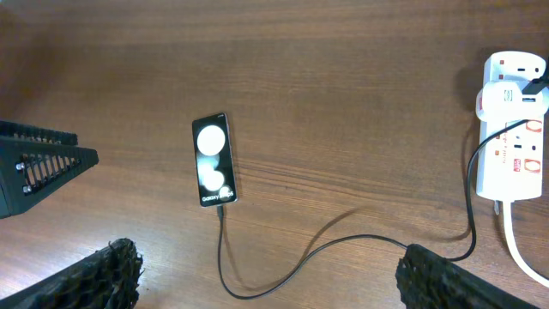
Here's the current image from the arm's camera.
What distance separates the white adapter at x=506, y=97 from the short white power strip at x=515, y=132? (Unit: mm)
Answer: 53 mm.
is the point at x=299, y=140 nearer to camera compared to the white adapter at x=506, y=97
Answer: No.
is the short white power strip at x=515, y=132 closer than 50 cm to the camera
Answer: Yes.
